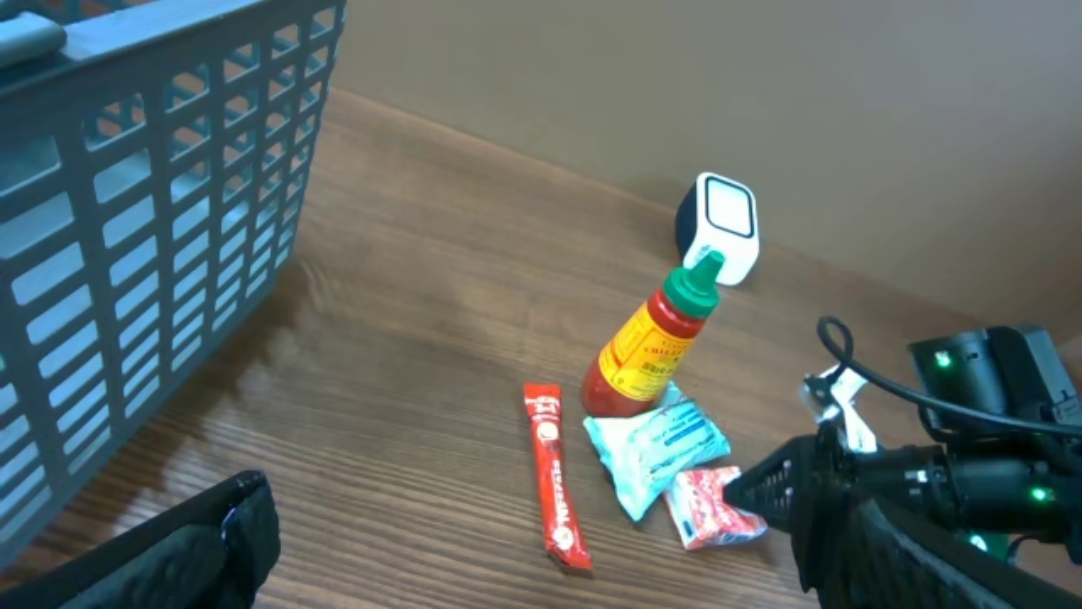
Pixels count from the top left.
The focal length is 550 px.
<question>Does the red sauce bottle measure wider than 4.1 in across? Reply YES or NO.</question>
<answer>NO</answer>
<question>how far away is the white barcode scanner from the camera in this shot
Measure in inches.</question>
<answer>27.0 in</answer>
